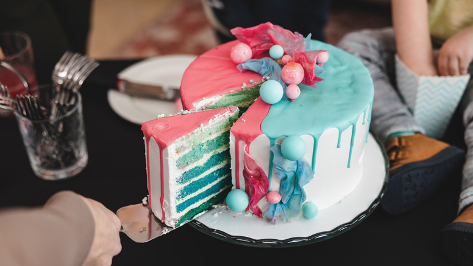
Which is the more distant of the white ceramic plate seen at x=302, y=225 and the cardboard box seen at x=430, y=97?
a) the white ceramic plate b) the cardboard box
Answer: b) the cardboard box
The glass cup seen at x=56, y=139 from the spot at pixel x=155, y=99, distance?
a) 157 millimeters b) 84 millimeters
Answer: a) 157 millimeters
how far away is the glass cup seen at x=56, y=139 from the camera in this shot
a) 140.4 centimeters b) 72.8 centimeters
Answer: b) 72.8 centimeters
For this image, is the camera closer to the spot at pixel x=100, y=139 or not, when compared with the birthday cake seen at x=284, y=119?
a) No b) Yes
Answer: a) No
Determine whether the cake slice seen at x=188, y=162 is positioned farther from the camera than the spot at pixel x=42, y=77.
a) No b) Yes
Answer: a) No
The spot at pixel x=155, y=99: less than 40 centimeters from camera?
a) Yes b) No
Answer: b) No
